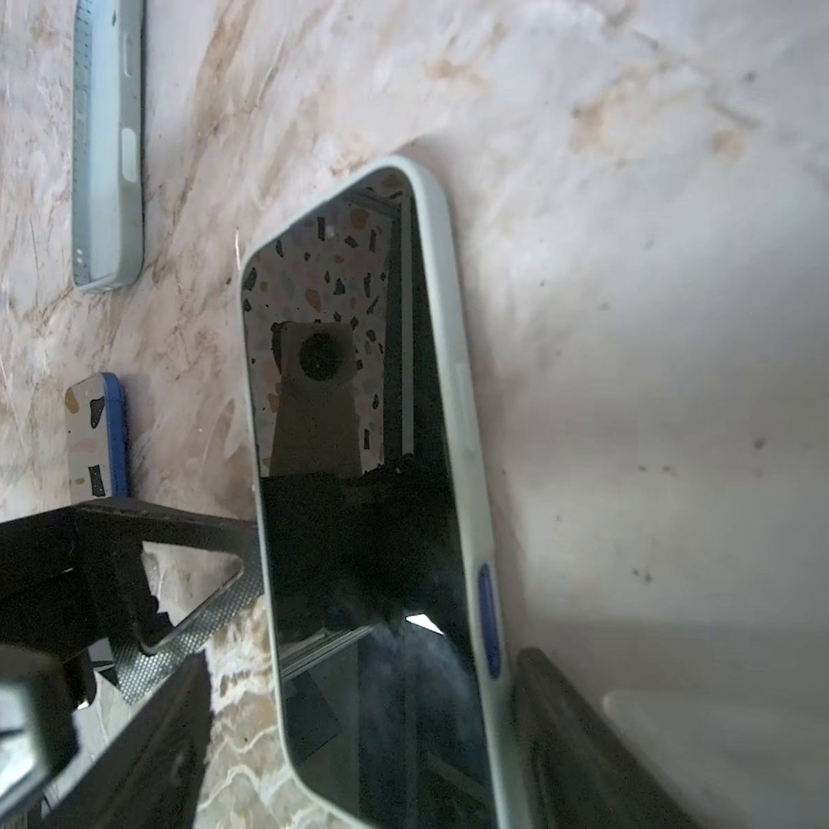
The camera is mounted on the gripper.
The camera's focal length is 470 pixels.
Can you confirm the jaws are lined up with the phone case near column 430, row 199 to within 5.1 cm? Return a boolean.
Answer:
false
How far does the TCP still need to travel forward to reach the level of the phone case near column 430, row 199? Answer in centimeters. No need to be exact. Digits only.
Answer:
5
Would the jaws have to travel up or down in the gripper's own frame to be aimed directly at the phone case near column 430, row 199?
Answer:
up
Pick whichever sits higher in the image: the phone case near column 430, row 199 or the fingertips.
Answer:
the phone case near column 430, row 199
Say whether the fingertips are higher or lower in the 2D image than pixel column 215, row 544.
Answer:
lower
